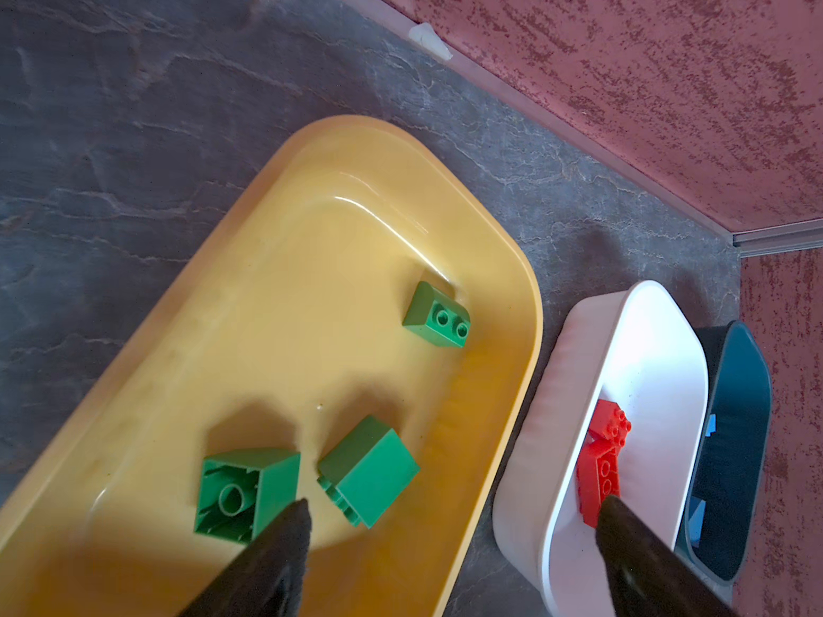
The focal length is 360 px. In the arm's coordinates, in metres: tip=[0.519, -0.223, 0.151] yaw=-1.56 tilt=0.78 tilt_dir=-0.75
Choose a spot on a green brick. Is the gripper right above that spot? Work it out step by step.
Green brick: at (438, 318)
Going straight down, the gripper lands at: (318, 425)
Gap right in the picture ≈ 0.059 m
Gap up in the picture ≈ 0.056 m
Picture right, in the arm's axes = (cos(yaw), sin(yaw)) = (cos(-1.56), sin(-1.56)) = (0.011, -1.000)
Picture up, in the arm's axes = (-sin(yaw), cos(yaw)) = (1.000, 0.011)
Move = gap right * picture right + gap up * picture up = 0.059 * (0.011, -1.000) + 0.056 * (1.000, 0.011) = (0.057, -0.058) m
New position = tip + move = (0.519, -0.223) + (0.057, -0.058) = (0.576, -0.281) m
Length of the move = sqrt(0.057^2 + (-0.058)^2) = 0.081 m
Lined up (within 0.02 m)? 0.081 >= 0.02, so no
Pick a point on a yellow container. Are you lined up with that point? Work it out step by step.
Yellow container: at (272, 349)
Going straight down, the gripper lands at: (318, 425)
Gap right in the picture ≈ -0.025 m
Gap up in the picture ≈ 0.040 m
Picture right, in the arm's axes = (cos(yaw), sin(yaw)) = (cos(-1.56), sin(-1.56)) = (0.011, -1.000)
Picture up, in the arm's axes = (-sin(yaw), cos(yaw)) = (1.000, 0.011)
Move = gap right * picture right + gap up * picture up = -0.025 * (0.011, -1.000) + 0.040 * (1.000, 0.011) = (0.040, 0.025) m
New position = tip + move = (0.519, -0.223) + (0.040, 0.025) = (0.559, -0.198) m
Length of the move = sqrt(0.040^2 + 0.025^2) = 0.047 m
Lined up (within 0.02 m)? 0.047 >= 0.02, so no
